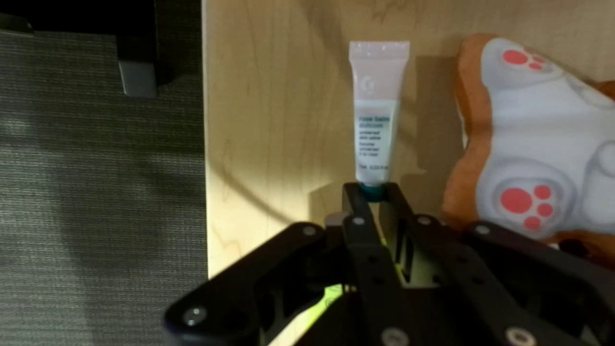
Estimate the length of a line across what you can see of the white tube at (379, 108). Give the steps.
Actual span ≈ 6.0 cm
Opposite edges: (379, 42), (379, 184)
Span in pixels = 184 − 42 = 142 px
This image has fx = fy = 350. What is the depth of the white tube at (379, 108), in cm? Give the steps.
Distance from the camera = focal length × actual span / span in pixels = 350 × 6.0 / 142 = 14.8 cm
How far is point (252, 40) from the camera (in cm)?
17.1
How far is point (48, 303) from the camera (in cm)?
112.1
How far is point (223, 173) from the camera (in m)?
0.193
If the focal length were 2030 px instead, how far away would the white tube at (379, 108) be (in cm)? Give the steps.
Distance from the camera = focal length × actual span / span in pixels = 2030 × 6.0 / 142 = 85.8 cm
